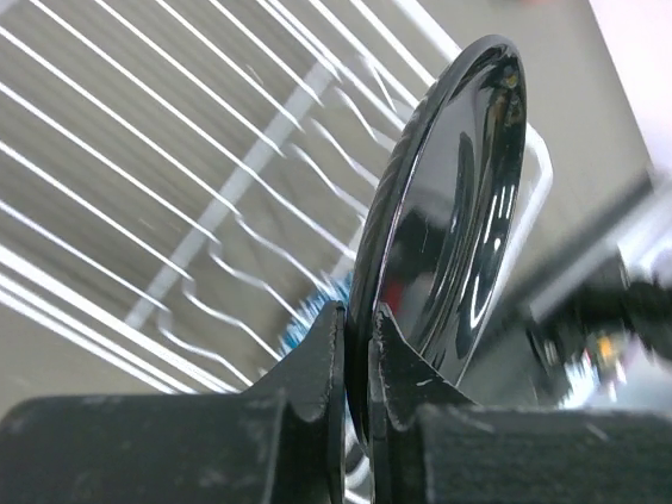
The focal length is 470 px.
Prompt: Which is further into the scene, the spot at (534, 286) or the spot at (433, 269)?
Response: The spot at (534, 286)

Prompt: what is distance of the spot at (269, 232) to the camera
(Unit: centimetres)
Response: 38.7cm

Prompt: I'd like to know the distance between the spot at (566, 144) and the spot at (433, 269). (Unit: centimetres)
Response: 48.6cm

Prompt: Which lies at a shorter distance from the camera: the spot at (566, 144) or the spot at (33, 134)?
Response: The spot at (33, 134)

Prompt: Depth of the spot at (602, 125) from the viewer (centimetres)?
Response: 61.5cm

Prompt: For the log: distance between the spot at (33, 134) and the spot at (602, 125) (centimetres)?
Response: 64.6cm

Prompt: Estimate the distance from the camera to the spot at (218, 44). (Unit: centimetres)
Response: 38.3cm

